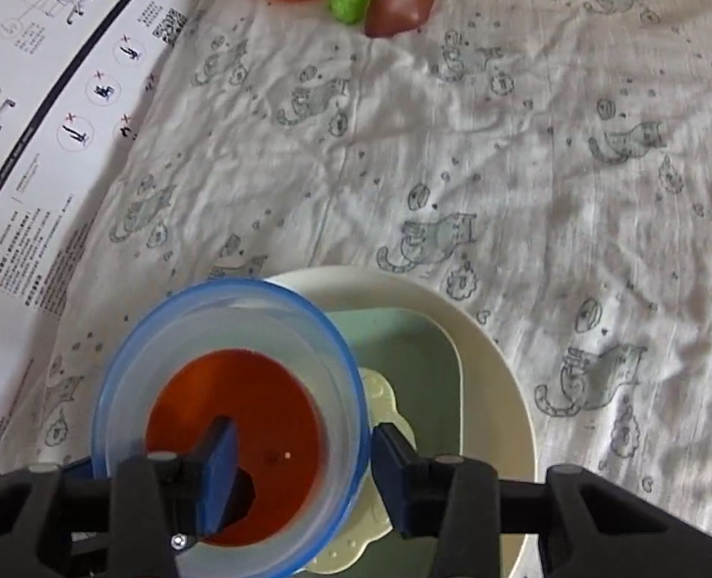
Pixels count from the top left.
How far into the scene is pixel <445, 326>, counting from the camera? 223 mm.
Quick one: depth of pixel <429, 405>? 214 mm.
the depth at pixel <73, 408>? 291 mm.
